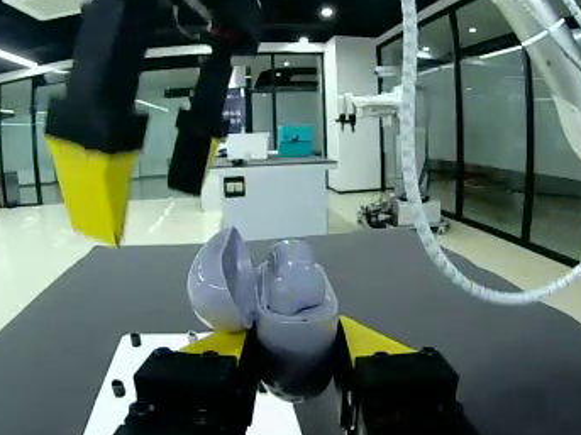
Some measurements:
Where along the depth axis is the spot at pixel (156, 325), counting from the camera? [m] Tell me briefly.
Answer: The spot at pixel (156, 325) sits 0.38 m from the camera.
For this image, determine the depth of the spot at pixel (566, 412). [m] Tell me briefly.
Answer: The camera sees the spot at pixel (566, 412) at a depth of 0.18 m.
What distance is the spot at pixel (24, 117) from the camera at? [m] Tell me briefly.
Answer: The spot at pixel (24, 117) sits 4.40 m from the camera.
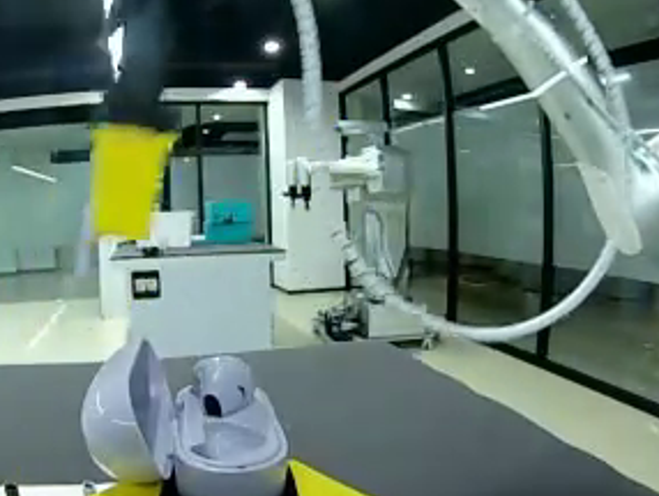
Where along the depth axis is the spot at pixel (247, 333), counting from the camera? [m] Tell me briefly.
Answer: The spot at pixel (247, 333) sits 2.53 m from the camera.
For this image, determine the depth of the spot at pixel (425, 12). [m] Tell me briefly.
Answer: The camera sees the spot at pixel (425, 12) at a depth of 3.76 m.
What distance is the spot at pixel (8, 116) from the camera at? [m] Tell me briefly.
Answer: The spot at pixel (8, 116) sits 4.31 m from the camera.
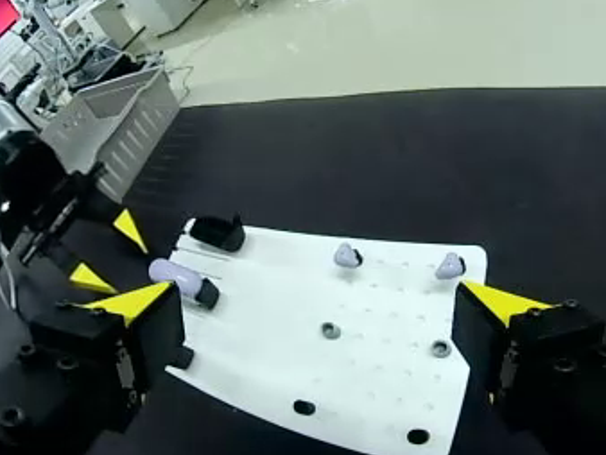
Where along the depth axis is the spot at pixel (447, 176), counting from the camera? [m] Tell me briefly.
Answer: The spot at pixel (447, 176) sits 0.30 m from the camera.
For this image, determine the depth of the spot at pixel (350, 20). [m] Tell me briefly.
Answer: The camera sees the spot at pixel (350, 20) at a depth of 2.07 m.
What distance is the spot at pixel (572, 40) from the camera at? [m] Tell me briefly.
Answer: The spot at pixel (572, 40) sits 1.22 m from the camera.
